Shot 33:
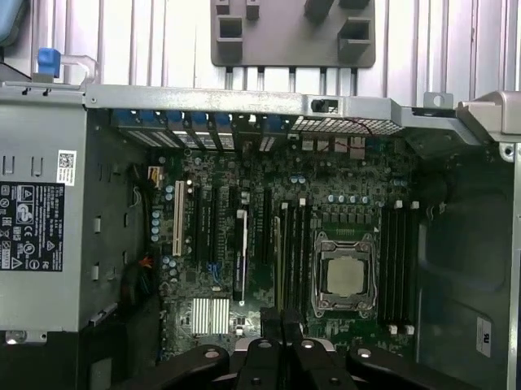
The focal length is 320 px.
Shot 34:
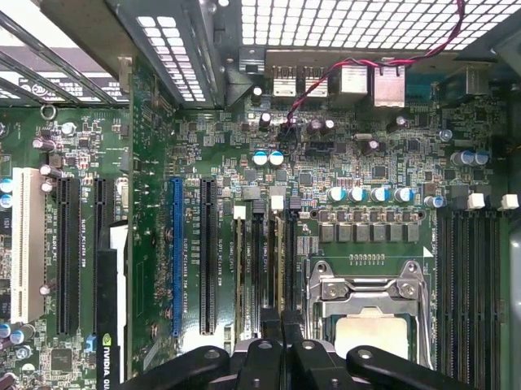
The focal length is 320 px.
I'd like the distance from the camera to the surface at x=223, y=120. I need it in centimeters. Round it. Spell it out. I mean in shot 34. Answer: Nineteen centimetres
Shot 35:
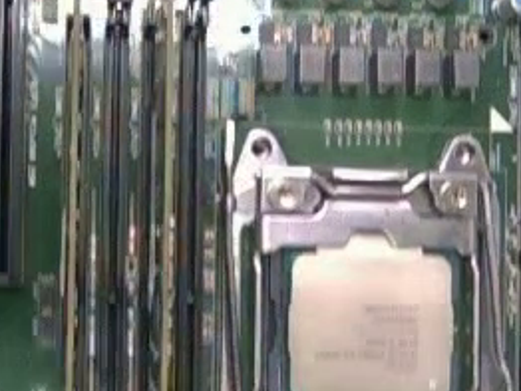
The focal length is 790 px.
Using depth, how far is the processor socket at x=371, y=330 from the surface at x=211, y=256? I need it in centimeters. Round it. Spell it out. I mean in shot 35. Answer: Five centimetres
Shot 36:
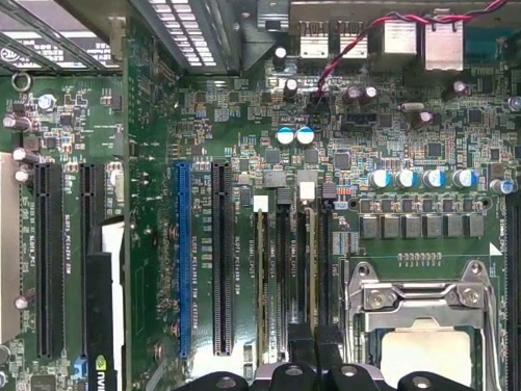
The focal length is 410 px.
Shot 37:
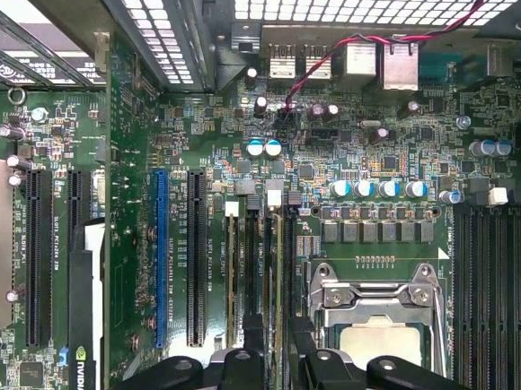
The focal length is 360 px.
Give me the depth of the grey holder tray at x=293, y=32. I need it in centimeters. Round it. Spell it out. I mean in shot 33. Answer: Forty centimetres
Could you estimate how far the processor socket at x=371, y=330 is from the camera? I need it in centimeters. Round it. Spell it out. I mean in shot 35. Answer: Twenty-one centimetres
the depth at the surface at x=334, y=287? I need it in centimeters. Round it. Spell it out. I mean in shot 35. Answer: Twenty-one centimetres
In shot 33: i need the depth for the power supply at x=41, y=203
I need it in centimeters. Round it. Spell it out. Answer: Twenty-three centimetres
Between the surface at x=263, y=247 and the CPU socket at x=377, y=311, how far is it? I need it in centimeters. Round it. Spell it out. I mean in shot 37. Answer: Seven centimetres
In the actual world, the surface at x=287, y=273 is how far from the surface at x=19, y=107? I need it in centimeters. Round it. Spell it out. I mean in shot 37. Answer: Seventeen centimetres
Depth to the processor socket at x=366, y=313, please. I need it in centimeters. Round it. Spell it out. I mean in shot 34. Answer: Nineteen centimetres
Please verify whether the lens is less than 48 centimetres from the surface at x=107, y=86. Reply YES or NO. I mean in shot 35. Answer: YES
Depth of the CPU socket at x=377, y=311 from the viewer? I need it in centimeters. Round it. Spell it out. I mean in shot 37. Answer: Nineteen centimetres
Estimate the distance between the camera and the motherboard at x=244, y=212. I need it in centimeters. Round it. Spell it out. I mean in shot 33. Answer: Thirty-two centimetres
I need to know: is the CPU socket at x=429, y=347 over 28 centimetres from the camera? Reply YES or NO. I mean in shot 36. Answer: NO
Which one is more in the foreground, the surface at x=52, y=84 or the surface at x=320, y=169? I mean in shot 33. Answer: The surface at x=52, y=84
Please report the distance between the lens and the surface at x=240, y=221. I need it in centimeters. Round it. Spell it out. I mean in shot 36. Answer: Twenty centimetres
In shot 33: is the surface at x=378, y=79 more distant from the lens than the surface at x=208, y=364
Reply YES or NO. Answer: YES
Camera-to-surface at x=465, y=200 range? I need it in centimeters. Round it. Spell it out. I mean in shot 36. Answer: Twenty centimetres
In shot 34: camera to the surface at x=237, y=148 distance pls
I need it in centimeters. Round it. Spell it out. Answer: Nineteen centimetres
